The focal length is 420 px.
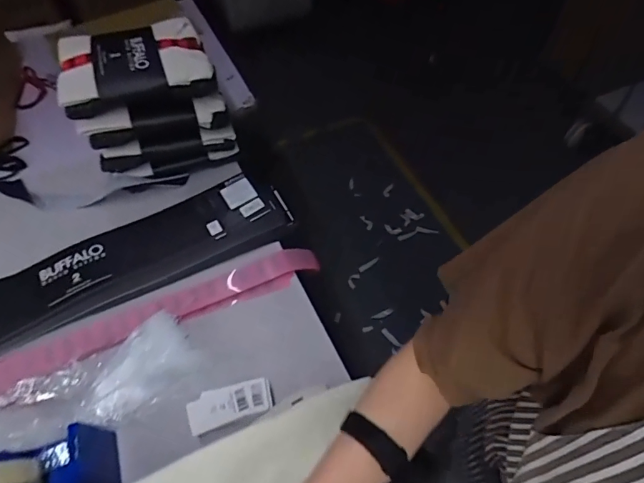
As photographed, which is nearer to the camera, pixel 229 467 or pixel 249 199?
pixel 229 467

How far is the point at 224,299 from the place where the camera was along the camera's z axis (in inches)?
29.17

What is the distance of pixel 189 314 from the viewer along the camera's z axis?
2.377ft

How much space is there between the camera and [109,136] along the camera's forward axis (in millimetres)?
791

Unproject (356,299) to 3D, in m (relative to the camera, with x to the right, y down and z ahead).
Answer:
(0.135, 0.223, 1.641)

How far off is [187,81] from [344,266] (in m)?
1.078

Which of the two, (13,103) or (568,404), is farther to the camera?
(13,103)

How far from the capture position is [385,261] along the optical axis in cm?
175.5

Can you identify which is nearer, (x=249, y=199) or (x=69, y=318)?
(x=69, y=318)

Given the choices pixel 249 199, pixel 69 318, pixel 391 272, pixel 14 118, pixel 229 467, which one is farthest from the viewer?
pixel 391 272

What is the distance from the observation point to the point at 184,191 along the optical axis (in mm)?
920

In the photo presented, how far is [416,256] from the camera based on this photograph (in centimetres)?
178.8

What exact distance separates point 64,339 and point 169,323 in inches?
6.99

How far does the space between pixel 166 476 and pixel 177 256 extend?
412 mm

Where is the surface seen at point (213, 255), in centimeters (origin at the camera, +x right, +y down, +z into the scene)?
(-19.9, 2.6, 78.9)

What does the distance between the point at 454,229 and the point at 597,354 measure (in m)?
1.714

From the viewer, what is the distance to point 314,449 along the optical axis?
1.526ft

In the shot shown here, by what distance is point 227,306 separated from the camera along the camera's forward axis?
2.437 feet

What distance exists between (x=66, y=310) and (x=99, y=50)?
0.481 meters

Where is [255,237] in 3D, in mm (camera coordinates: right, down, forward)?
(-125, -7, 806)

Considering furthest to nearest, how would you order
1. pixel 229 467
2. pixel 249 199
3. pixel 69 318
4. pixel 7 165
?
pixel 7 165 > pixel 249 199 > pixel 69 318 > pixel 229 467

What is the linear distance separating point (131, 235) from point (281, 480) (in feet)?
1.776

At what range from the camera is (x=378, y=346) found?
5.093 feet
